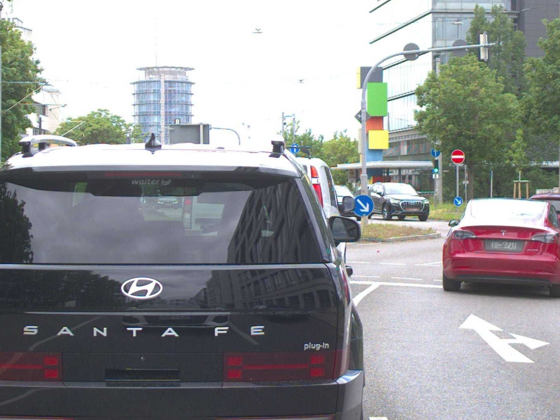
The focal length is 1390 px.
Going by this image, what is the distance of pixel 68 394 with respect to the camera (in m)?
5.45

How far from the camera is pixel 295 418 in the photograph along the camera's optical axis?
17.7 ft

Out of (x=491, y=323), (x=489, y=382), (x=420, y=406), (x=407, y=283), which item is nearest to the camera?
(x=420, y=406)

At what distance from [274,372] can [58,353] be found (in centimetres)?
85

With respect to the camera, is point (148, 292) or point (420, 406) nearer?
point (148, 292)

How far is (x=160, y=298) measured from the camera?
536 cm

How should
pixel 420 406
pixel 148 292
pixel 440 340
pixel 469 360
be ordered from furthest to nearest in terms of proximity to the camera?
pixel 440 340 → pixel 469 360 → pixel 420 406 → pixel 148 292

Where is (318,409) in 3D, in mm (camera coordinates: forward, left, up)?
(5513, -152, -781)

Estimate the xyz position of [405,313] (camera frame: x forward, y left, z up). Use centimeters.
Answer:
(1702, -153, -125)

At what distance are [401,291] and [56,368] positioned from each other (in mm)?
15451

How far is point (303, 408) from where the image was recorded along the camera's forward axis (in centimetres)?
548

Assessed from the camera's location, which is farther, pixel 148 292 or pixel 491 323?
pixel 491 323

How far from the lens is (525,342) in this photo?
46.2ft

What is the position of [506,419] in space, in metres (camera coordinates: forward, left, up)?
(9.47, -1.53, -1.40)

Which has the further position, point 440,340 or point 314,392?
point 440,340

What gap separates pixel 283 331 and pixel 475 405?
15.6 ft

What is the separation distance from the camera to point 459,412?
9596 mm

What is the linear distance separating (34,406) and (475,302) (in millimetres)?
14656

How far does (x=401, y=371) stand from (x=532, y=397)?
5.14 ft

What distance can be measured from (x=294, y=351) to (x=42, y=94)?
69282 mm

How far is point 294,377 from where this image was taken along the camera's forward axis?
5399 millimetres

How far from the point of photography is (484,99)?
80.2m

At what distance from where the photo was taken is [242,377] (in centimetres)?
547
